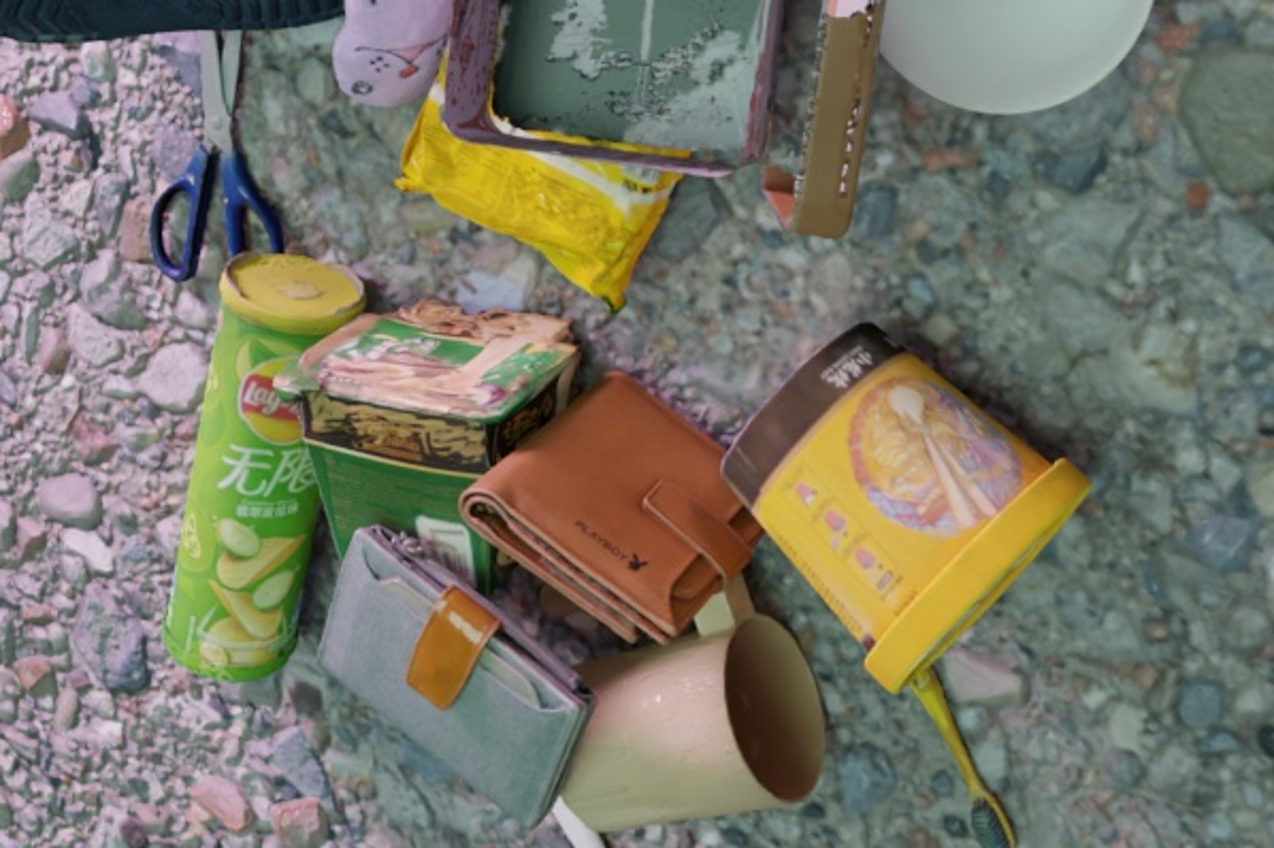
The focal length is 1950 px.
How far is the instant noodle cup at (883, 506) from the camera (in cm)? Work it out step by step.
Edges: (778, 389), (998, 600)
True size: about 12.7 cm
Size in pixels = sqrt((998 - 778)^2 + (600 - 389)^2) = 305 px
Depth = focal length * true size / size in pixels = 1950 * 12.7 / 305 = 81.2 cm
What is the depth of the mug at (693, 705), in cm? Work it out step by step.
Edges: (570, 760), (825, 758)
True size: about 11.8 cm
Size in pixels = sqrt((825 - 570)^2 + (760 - 758)^2) = 255 px
Depth = focal length * true size / size in pixels = 1950 * 11.8 / 255 = 90.2 cm
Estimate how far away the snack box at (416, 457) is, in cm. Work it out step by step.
Edges: (276, 385), (573, 385)
True size: about 13.8 cm
Size in pixels = 573 - 276 = 297 px
Depth = focal length * true size / size in pixels = 1950 * 13.8 / 297 = 90.6 cm
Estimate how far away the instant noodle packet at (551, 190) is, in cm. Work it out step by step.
Edges: (409, 133), (649, 243)
True size: about 12.0 cm
Size in pixels = sqrt((649 - 409)^2 + (243 - 133)^2) = 264 px
Depth = focal length * true size / size in pixels = 1950 * 12.0 / 264 = 88.6 cm
